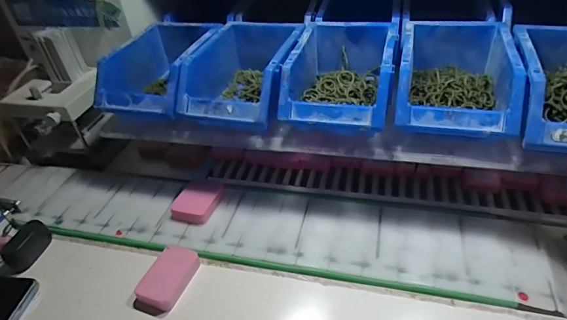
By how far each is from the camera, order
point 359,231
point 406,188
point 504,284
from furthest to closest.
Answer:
point 406,188 → point 359,231 → point 504,284

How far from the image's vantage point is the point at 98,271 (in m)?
0.468

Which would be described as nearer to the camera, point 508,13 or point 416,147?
point 416,147

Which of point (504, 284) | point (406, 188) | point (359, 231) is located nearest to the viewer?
point (504, 284)

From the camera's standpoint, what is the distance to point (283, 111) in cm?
44.8

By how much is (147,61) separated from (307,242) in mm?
363

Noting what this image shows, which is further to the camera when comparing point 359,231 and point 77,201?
point 77,201

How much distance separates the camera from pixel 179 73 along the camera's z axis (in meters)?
0.474

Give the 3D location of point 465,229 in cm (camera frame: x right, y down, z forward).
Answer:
(22.0, 8.4, 46.7)

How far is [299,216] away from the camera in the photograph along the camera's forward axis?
51.0cm

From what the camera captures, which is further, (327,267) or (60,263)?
(60,263)

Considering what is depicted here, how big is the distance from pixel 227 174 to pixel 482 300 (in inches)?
14.60

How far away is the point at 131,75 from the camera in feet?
1.857

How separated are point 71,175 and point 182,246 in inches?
10.58

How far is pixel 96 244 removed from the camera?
50.9 cm

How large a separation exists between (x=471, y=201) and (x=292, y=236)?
0.241 meters

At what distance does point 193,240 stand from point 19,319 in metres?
0.206

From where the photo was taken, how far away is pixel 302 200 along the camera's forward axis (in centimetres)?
53.4

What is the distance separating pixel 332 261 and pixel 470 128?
208mm

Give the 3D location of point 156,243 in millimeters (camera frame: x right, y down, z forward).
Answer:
(-164, 107, 499)

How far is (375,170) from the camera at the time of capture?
0.563m

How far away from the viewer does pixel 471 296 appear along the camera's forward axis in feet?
1.319

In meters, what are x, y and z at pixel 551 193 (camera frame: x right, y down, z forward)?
(0.338, 0.043, 0.489)
